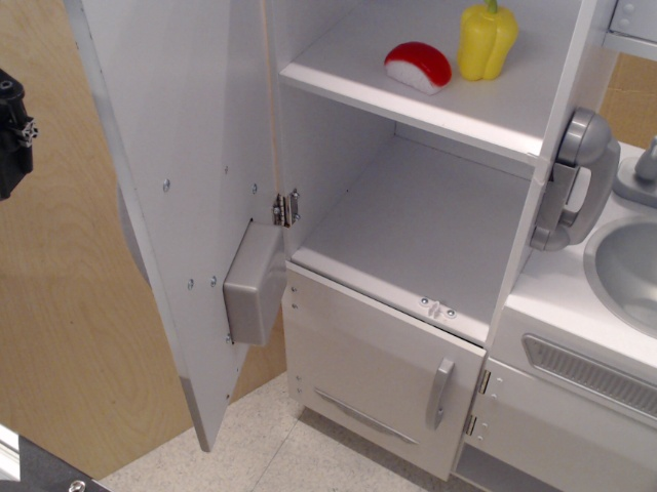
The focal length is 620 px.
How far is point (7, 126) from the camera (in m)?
0.284
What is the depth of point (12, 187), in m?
0.320
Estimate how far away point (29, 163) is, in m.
0.323
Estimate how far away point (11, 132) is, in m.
0.286
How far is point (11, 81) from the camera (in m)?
0.277
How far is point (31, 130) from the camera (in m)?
0.291
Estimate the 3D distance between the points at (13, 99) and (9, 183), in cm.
5.3
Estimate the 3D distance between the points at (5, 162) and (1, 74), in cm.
4.1
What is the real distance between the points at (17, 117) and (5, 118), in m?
0.008
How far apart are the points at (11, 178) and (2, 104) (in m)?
0.048
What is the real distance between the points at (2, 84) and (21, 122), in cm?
1.8
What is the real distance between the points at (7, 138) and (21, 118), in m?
0.014
